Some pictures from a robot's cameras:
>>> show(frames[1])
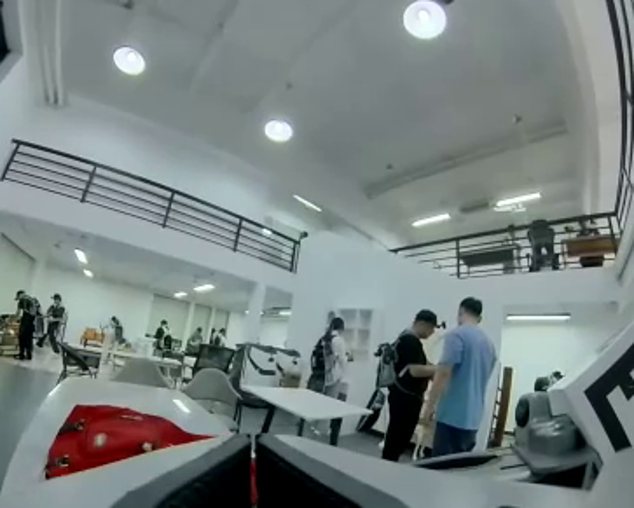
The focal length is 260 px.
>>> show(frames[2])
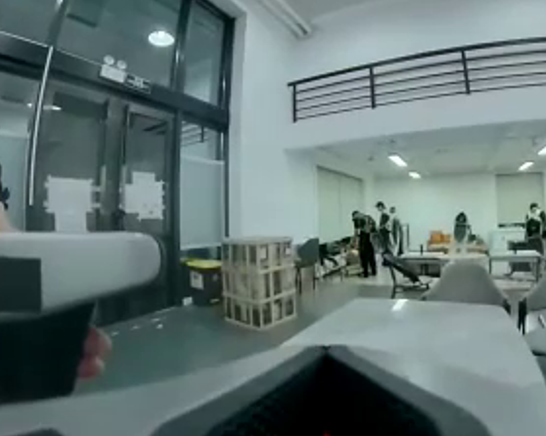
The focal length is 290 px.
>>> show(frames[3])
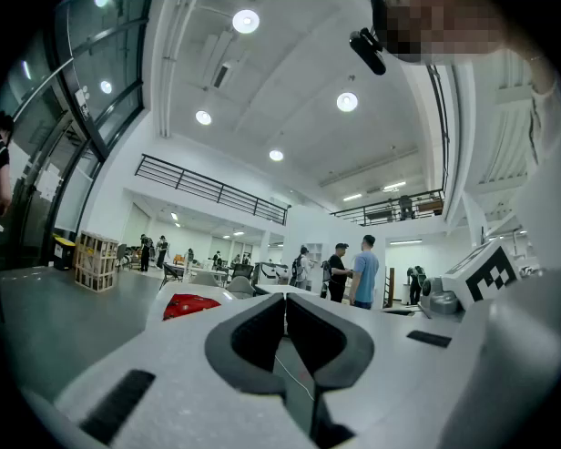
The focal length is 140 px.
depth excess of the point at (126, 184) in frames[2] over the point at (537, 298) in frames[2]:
204cm
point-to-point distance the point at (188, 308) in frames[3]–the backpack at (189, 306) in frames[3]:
2cm
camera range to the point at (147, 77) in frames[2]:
351cm
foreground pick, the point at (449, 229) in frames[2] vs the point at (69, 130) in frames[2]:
the point at (69, 130) in frames[2]
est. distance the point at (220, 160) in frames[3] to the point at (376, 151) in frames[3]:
644cm
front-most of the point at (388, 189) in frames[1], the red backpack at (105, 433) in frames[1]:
the red backpack at (105, 433) in frames[1]
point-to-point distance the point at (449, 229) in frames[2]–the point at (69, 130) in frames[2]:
687cm
